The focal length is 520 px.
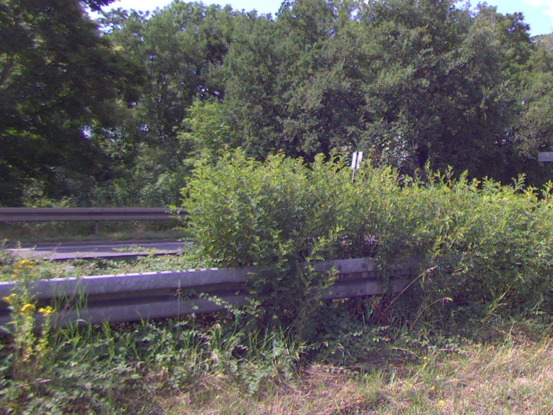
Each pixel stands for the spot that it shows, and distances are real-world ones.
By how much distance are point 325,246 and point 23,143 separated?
14.2 metres

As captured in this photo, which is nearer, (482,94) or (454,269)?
(454,269)

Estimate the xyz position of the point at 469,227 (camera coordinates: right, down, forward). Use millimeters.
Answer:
(1692, 170, 4329)

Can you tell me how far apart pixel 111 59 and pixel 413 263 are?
13792 mm

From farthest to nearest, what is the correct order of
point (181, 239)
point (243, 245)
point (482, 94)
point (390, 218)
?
point (482, 94) > point (390, 218) > point (181, 239) > point (243, 245)

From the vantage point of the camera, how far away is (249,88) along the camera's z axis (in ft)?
90.1

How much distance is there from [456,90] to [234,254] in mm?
19370

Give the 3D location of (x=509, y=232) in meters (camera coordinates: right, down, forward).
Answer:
(2.15, 0.23, 4.51)

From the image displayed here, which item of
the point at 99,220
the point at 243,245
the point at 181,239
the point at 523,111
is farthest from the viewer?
the point at 523,111

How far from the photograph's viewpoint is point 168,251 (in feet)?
12.9

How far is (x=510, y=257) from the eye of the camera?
4375 mm

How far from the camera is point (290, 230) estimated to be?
13.1ft

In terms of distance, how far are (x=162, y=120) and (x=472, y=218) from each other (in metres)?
38.0

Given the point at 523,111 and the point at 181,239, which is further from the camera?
the point at 523,111

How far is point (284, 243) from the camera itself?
378cm

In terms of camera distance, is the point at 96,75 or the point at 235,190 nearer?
the point at 235,190

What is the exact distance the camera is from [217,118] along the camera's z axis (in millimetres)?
29419

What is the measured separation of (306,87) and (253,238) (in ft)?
62.8

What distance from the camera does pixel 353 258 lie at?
404cm

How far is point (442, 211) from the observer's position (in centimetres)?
440

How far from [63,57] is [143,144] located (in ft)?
91.9

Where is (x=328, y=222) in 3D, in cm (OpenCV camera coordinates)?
(40, 12, 395)

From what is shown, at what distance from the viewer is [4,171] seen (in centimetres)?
1584
